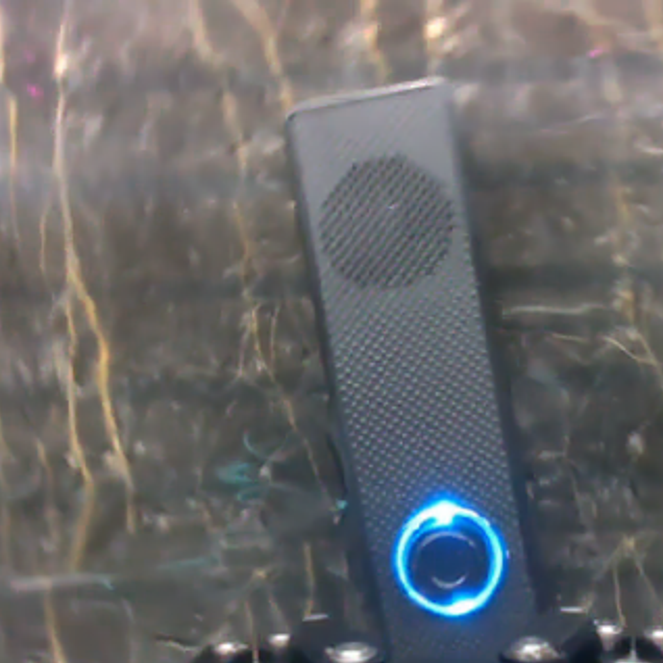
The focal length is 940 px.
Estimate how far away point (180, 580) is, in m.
0.376
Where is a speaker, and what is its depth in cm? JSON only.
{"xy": [436, 497], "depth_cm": 31.5}
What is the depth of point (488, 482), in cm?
31.3
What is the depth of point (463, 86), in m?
0.361
